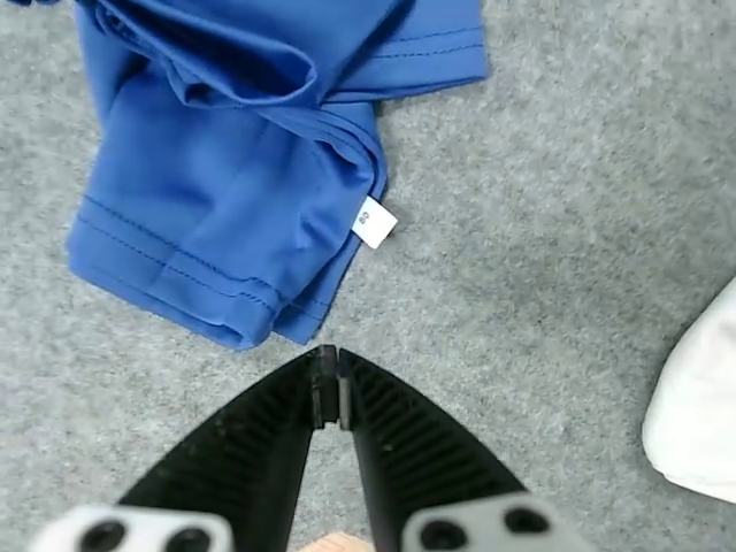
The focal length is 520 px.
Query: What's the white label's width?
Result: 1.4 centimeters
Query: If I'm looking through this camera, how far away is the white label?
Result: 18.9 centimeters
